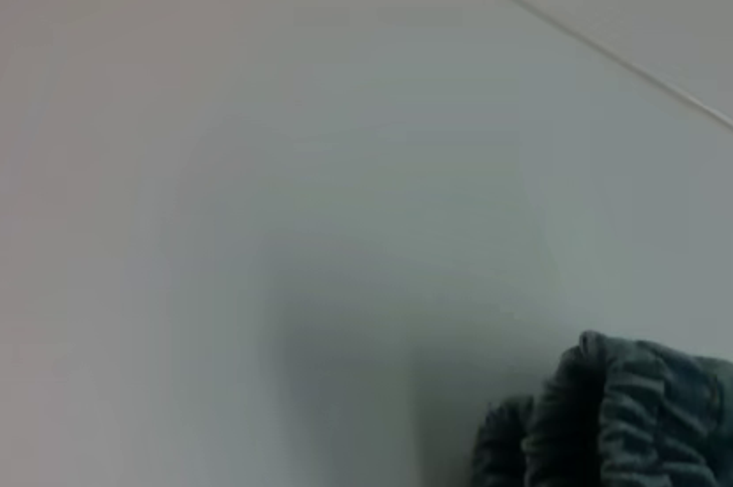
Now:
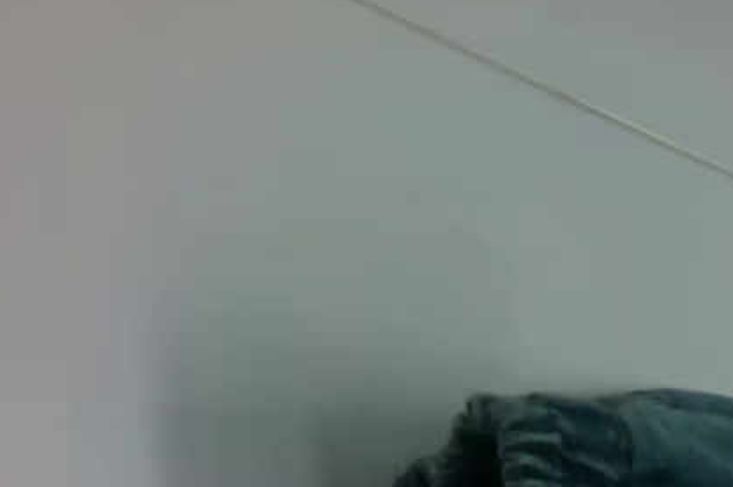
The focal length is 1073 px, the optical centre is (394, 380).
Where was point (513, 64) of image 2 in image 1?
[610, 32]
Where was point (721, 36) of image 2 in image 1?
out of view
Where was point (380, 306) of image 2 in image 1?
[474, 249]
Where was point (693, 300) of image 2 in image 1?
out of view
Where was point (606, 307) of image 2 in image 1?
[688, 276]
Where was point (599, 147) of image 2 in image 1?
[689, 121]
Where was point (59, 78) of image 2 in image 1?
[187, 0]
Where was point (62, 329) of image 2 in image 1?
[182, 237]
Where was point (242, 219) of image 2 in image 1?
[350, 153]
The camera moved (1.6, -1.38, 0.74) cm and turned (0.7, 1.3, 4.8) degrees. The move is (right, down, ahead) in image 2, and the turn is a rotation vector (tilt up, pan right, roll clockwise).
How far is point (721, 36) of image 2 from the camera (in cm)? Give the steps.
Same point in image 1: out of view, so can't triangulate
Depth ≈ 52.1 cm
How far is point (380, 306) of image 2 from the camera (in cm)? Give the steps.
Same point in image 1: (474, 249)
Lens distortion: small
With the camera's turn undone = (474, 249) rotated by (-0.7, -1.3, -4.8) degrees = (439, 257)
Disparity in x = 439 − 380 = 59 px
Pixels from centre = 439 − 394 = 45 px
Depth = (focal length × move right − pixels from centre × move ahead) ÷ disparity = (1073 × 1.6 − 45 × 0.74) ÷ 59 = (1716.8 − 33.3) ÷ 59 = 1683.5 ÷ 59 = 28.5 cm
